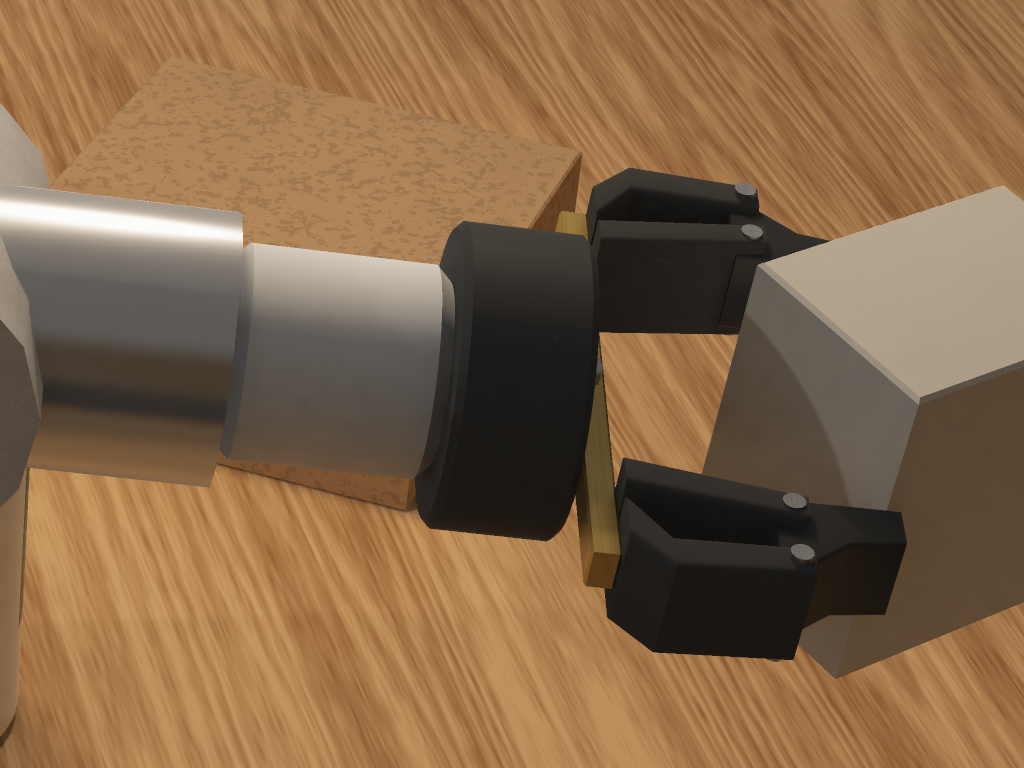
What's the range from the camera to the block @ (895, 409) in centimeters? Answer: 76.3
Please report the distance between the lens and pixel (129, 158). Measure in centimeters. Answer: 126.1
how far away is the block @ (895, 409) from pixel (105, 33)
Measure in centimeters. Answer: 71.0
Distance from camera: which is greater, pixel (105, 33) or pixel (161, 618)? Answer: pixel (105, 33)
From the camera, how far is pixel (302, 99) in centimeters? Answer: 130.9
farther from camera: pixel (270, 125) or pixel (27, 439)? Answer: pixel (270, 125)
